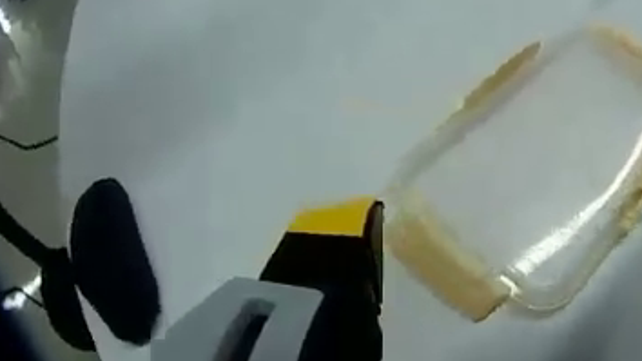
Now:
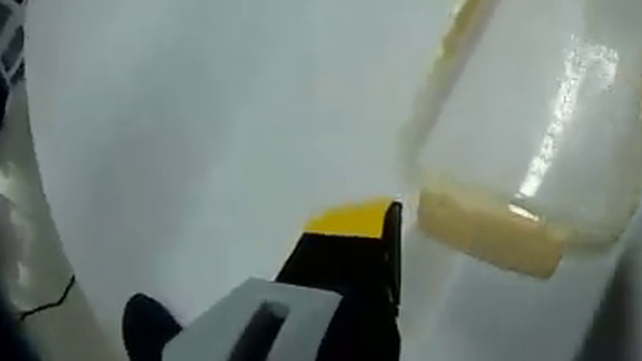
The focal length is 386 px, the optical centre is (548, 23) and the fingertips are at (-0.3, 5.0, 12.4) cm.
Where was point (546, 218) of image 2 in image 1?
[495, 270]
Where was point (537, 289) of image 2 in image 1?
[470, 329]
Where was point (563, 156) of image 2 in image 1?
[531, 226]
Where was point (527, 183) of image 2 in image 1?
[490, 235]
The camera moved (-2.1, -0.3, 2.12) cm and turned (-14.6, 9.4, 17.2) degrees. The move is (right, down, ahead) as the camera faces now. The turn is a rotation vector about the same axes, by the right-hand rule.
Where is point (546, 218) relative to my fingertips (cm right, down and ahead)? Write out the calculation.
Same point in image 1: (495, 270)
Lens distortion: too large to triangulate
Estimated depth: about 15.0 cm
Right of the camera: about -0.1 cm
Down from the camera: about 8.4 cm
Offset = (right, down, depth) - fingertips = (-0.1, 8.4, 15.0) - (-0.3, 5.0, 12.4) = (0.2, 3.4, 2.6) cm
Between the fingers? no
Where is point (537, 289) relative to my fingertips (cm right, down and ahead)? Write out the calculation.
Same point in image 1: (470, 329)
Lens distortion: too large to triangulate
Estimated depth: about 13.0 cm
Right of the camera: about -0.4 cm
Down from the camera: about 10.9 cm
Offset = (right, down, depth) - fingertips = (-0.4, 10.9, 13.0) - (-0.3, 5.0, 12.4) = (-0.1, 5.9, 0.6) cm
Between the fingers? no
